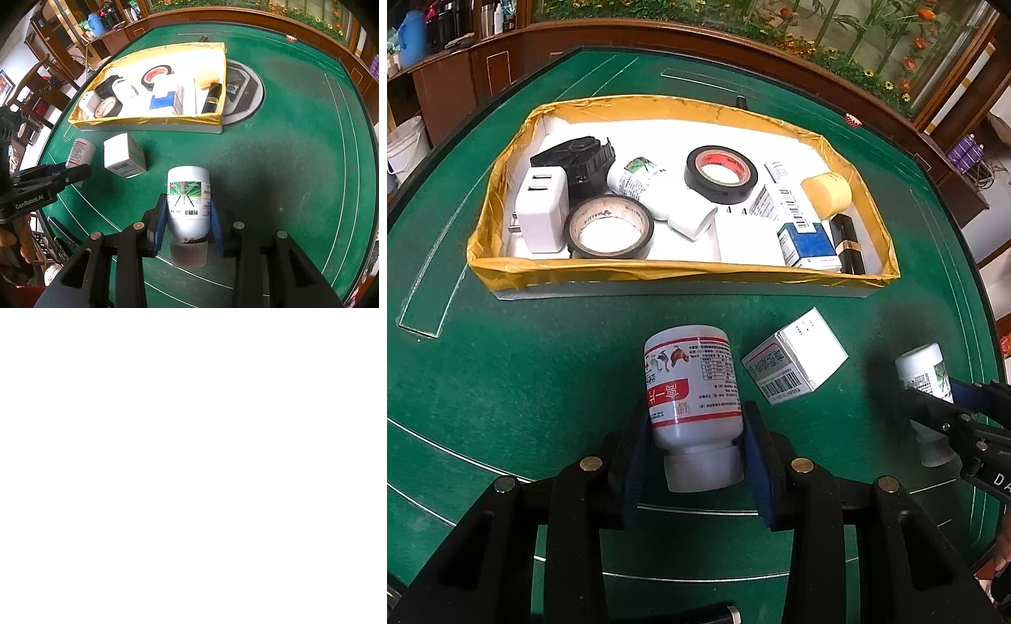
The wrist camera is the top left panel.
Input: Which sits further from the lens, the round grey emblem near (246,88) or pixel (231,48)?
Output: Pixel (231,48)
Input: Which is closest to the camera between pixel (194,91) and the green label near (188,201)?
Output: The green label near (188,201)
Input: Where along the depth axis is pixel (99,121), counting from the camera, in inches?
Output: 7.2 in
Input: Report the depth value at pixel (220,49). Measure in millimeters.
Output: 213 mm
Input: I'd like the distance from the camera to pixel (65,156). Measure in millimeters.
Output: 240 mm
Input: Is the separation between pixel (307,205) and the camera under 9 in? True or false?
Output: True
